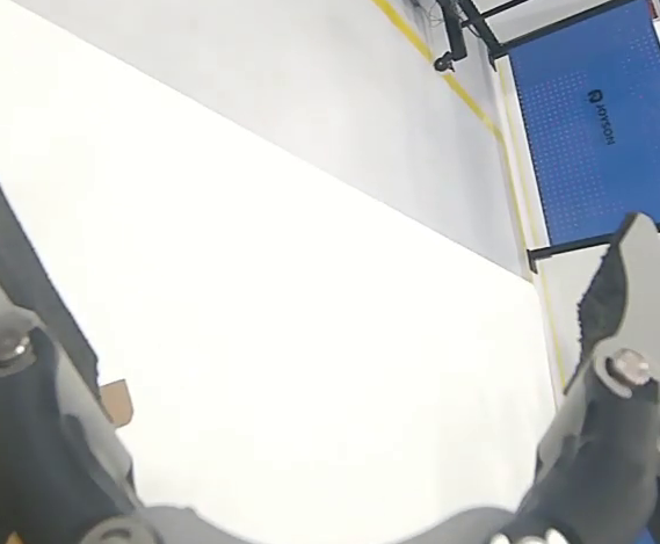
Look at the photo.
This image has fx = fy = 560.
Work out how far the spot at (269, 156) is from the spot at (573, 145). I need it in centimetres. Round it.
Somewhere around 355 centimetres.

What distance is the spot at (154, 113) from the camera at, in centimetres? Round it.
Depth: 31 centimetres.

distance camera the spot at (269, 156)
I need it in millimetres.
The camera is 399 millimetres from the spot at (269, 156).

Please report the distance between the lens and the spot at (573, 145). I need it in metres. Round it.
Looks like 3.48 metres.

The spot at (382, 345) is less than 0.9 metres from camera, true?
yes

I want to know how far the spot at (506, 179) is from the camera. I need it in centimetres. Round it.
344 centimetres.

